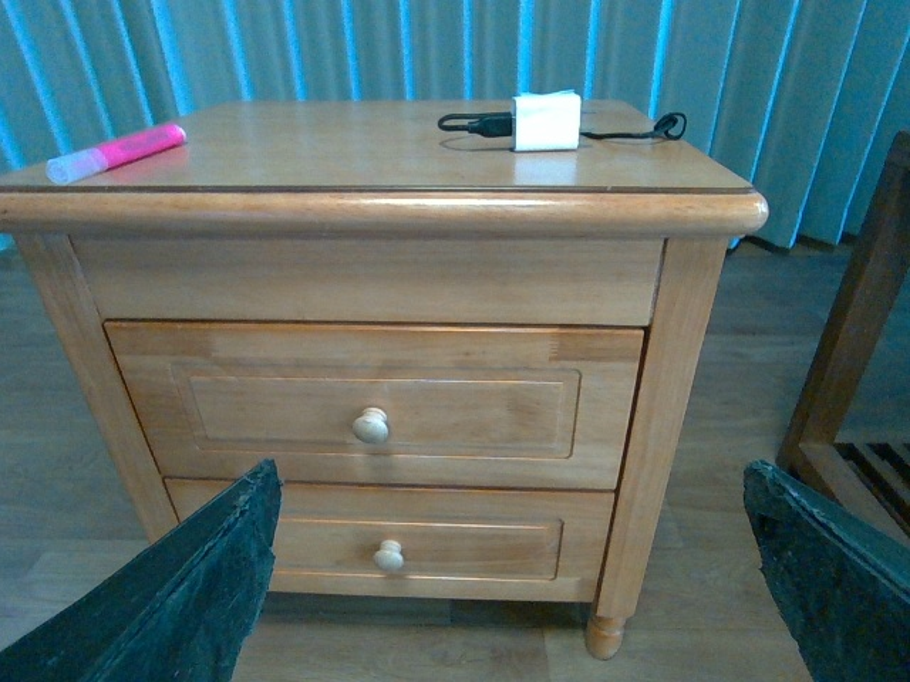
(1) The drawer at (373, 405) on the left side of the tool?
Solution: yes
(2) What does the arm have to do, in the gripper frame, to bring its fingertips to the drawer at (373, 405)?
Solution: left by 6.9 cm, down by 17.4 cm and forward by 26.2 cm
